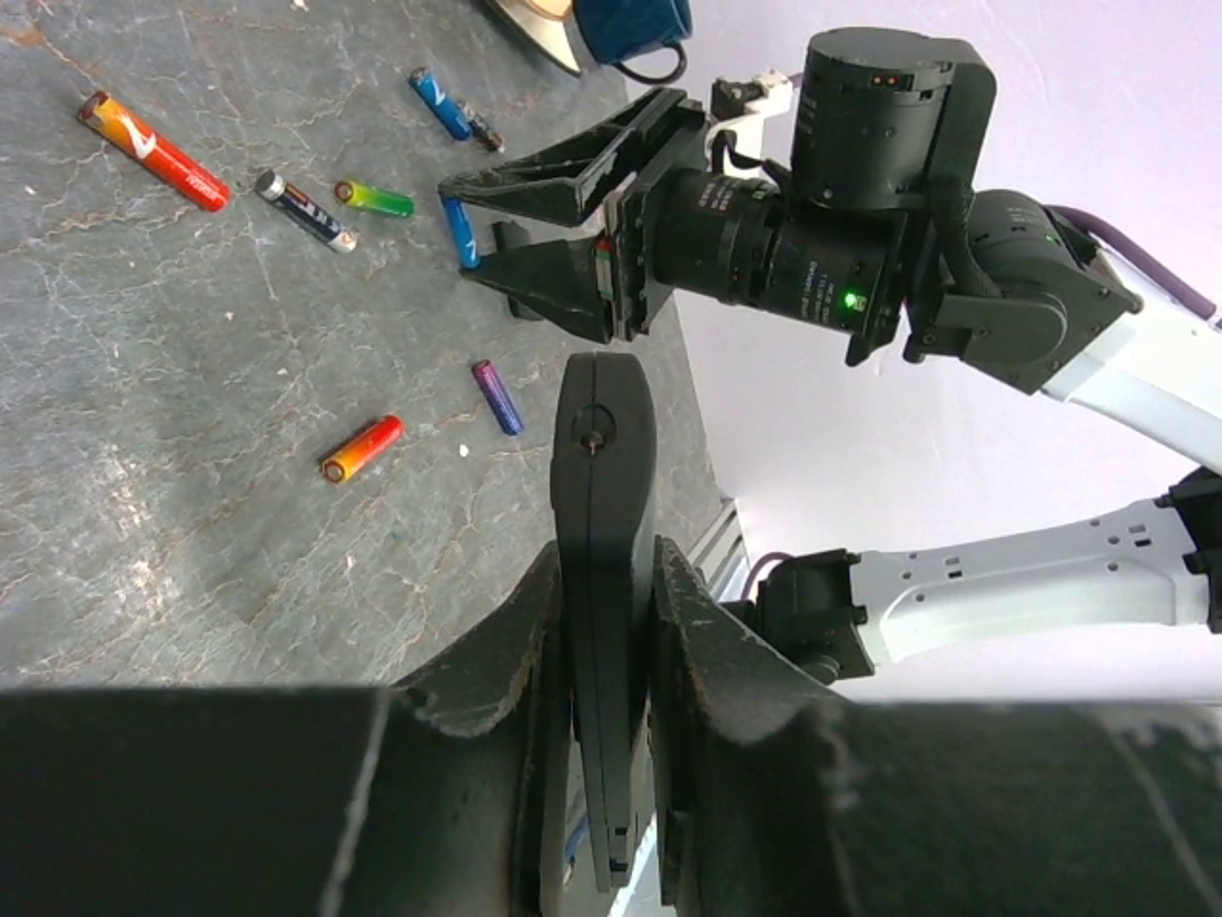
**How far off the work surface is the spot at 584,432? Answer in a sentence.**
It's 0.162 meters up.

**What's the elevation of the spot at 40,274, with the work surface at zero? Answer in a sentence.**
It's 0.000 meters up.

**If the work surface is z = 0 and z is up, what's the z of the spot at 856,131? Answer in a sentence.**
It's 0.203 meters up.

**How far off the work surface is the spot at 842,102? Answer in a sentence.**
Its height is 0.201 meters.

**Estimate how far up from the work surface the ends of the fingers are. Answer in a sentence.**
The drop is 0.142 meters.

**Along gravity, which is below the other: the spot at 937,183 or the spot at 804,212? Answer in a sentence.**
It's the spot at 804,212.

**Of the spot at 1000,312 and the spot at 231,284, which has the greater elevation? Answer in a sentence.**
It's the spot at 1000,312.

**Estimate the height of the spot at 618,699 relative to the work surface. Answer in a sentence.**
Its height is 0.154 meters.

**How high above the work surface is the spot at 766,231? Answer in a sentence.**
It's 0.159 meters up.

